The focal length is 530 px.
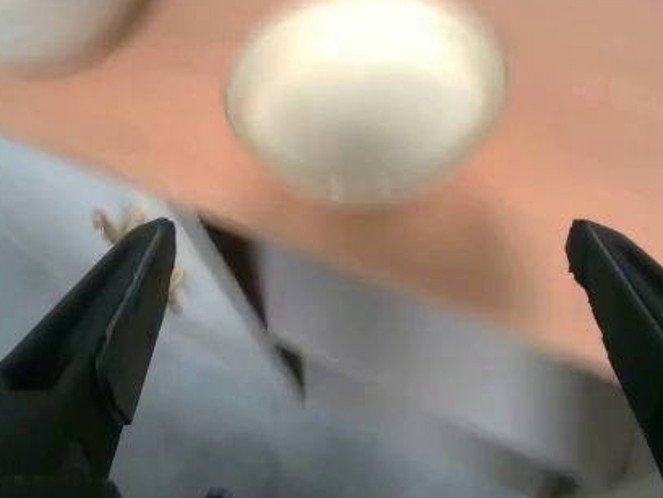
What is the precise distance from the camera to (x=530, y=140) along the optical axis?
24.2cm

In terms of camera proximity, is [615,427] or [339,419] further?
[339,419]

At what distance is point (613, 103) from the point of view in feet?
0.82

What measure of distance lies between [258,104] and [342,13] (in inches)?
2.86

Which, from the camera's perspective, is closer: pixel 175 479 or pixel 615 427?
pixel 615 427

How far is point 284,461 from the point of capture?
2.961 feet

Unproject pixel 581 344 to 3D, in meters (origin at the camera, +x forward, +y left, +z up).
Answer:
(0.204, -0.097, -0.037)

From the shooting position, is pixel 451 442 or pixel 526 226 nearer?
pixel 526 226

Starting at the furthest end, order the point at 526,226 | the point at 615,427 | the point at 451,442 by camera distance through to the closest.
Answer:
1. the point at 451,442
2. the point at 615,427
3. the point at 526,226

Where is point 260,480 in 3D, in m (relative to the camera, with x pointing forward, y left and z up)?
(0.895, 0.120, -0.390)

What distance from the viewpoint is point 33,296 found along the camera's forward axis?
866 millimetres

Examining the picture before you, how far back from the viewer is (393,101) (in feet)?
0.89

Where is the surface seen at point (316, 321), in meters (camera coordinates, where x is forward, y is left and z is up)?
(0.605, 0.017, -0.083)

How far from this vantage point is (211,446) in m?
0.93

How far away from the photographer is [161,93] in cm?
27.5

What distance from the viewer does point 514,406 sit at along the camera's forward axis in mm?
535

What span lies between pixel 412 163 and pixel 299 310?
0.39 m

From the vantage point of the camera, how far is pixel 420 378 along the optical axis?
1.847ft

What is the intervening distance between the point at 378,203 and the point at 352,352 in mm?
378

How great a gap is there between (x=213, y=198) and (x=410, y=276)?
9.9cm

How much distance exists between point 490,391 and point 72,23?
48.2 centimetres

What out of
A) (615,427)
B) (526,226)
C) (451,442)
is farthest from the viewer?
(451,442)

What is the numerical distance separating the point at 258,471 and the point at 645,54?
84.3 cm
